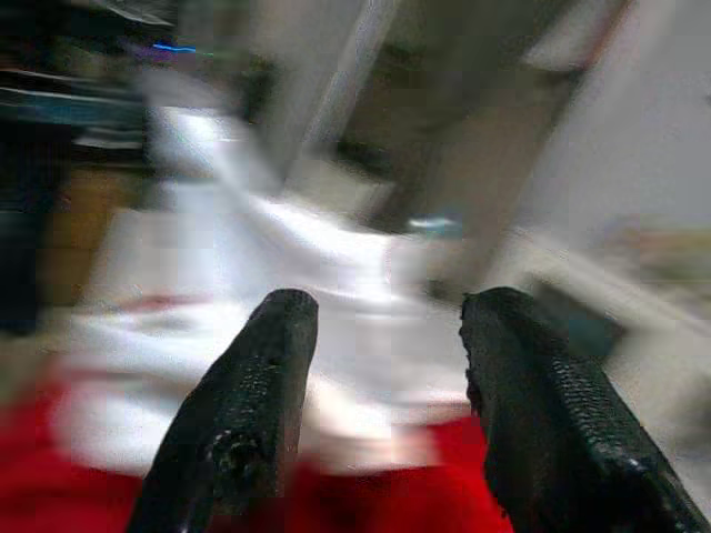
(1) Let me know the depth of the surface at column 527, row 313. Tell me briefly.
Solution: The camera sees the surface at column 527, row 313 at a depth of 8.1 cm.
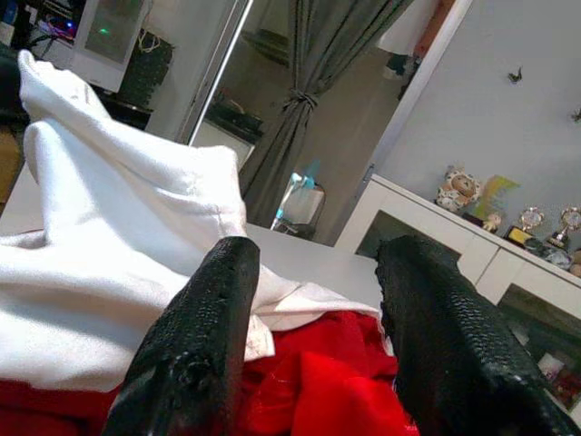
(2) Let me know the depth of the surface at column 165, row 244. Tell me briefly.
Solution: The camera sees the surface at column 165, row 244 at a depth of 14.9 cm.
